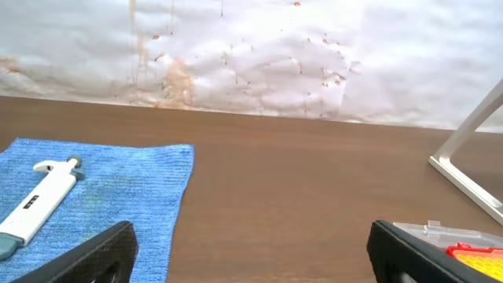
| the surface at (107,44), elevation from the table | 130 millimetres |
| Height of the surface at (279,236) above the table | 0 millimetres |
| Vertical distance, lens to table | 246 millimetres |
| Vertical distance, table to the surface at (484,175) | 0 millimetres |
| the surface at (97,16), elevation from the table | 182 millimetres |
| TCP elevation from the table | 167 millimetres |
